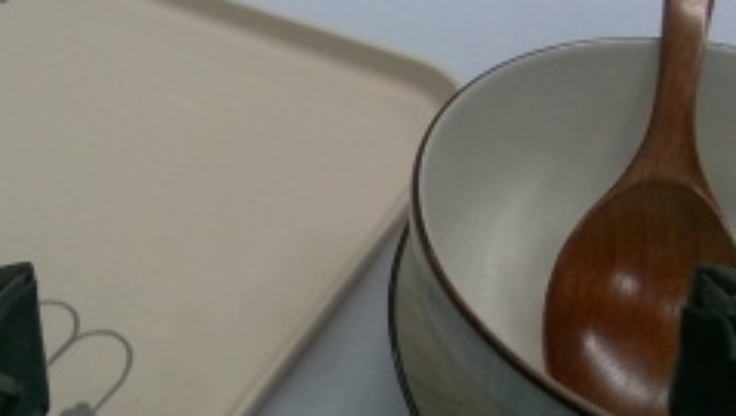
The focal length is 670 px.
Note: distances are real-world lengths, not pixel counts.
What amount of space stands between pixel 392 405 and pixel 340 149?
0.105 m

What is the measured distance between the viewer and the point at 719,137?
18.1cm

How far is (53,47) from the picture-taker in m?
0.302

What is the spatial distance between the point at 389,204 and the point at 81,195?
0.365 ft

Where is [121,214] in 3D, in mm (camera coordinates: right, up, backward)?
(-87, -2, -229)

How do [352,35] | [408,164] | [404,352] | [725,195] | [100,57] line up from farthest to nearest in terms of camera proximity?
[352,35] > [100,57] > [408,164] > [725,195] > [404,352]

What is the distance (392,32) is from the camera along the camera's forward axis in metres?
0.319

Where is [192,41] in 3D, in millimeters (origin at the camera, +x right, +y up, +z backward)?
(-81, 76, -305)

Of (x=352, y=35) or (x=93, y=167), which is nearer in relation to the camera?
(x=93, y=167)

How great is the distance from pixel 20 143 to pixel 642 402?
235mm

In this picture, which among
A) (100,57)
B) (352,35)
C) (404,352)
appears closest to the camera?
(404,352)

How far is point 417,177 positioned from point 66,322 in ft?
0.402

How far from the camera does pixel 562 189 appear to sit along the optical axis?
187mm

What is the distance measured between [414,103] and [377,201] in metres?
0.059

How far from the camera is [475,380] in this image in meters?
0.123

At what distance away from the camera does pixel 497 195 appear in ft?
0.587

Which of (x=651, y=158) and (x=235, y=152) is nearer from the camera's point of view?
(x=651, y=158)

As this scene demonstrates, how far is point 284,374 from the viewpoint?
18.8cm

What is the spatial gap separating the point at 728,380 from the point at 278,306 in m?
0.139

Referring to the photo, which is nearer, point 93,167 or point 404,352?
point 404,352

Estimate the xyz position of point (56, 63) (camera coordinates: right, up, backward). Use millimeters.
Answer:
(-141, 66, -293)

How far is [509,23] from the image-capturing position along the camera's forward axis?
1.068 feet

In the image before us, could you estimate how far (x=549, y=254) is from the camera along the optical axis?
7.19 inches
